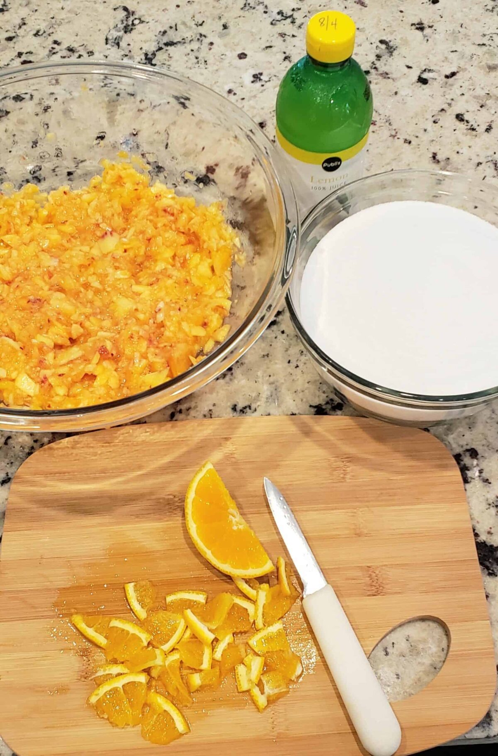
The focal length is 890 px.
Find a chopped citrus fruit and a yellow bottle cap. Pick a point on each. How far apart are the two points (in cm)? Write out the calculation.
Chopped citrus fruit: pixel (221, 528), depth: about 58.3 cm
Yellow bottle cap: pixel (330, 36), depth: about 56.9 cm
Offset in the image plane: about 32.4 cm
Depth offset = 58.3 - 56.9 = 1.4 cm
Distance = sqrt(offset in the image plane^2 + depth offset^2) = sqrt(32.4^2 + 1.4^2) = 32.4 cm
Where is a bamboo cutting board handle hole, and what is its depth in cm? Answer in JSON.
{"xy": [410, 656], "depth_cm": 56.9}
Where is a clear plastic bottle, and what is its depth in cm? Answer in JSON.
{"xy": [323, 110], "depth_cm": 59.4}
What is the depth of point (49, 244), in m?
0.682
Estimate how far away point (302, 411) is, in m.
0.647
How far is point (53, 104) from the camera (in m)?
0.720
